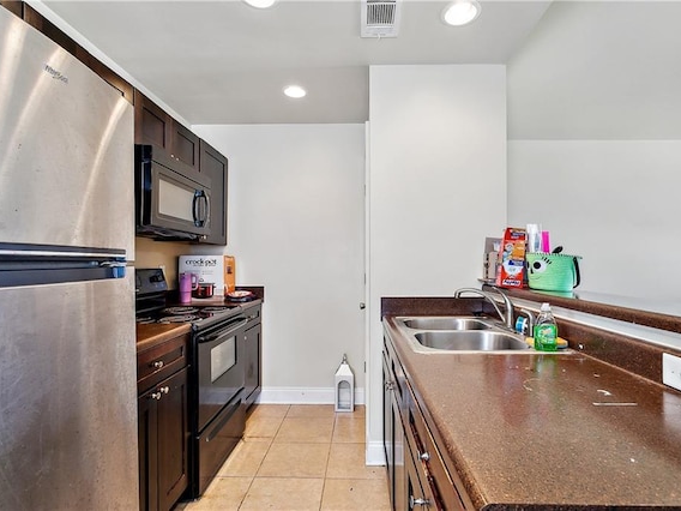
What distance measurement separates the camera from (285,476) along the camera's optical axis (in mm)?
2079

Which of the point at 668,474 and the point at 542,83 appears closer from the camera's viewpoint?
the point at 668,474

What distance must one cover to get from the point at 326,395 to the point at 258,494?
1.25 meters

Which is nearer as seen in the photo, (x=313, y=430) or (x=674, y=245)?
(x=313, y=430)

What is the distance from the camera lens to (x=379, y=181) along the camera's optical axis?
7.13 feet

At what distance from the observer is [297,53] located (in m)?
2.07

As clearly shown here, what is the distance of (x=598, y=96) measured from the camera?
263 centimetres

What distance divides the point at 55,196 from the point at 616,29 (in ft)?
8.86

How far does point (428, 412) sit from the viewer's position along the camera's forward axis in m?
0.80

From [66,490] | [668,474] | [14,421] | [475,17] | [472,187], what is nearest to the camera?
[668,474]

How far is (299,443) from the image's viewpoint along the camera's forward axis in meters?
2.45

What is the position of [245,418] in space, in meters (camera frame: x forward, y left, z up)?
(2.64, 0.70, -1.20)

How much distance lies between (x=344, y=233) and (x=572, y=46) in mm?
2049

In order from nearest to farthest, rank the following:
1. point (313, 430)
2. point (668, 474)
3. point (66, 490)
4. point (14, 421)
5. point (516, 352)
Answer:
point (668, 474) < point (14, 421) < point (66, 490) < point (516, 352) < point (313, 430)

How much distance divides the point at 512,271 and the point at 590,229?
2.24 m

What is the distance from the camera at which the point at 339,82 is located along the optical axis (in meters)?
2.41

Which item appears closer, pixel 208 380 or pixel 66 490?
pixel 66 490

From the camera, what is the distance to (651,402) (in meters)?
0.79

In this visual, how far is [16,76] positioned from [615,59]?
9.67 feet

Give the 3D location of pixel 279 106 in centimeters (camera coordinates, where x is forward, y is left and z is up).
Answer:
(282, 47, 118)

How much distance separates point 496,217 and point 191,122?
2.68m

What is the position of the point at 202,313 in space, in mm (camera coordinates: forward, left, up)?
(2208, 844, -356)

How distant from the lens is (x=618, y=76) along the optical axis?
2361 millimetres
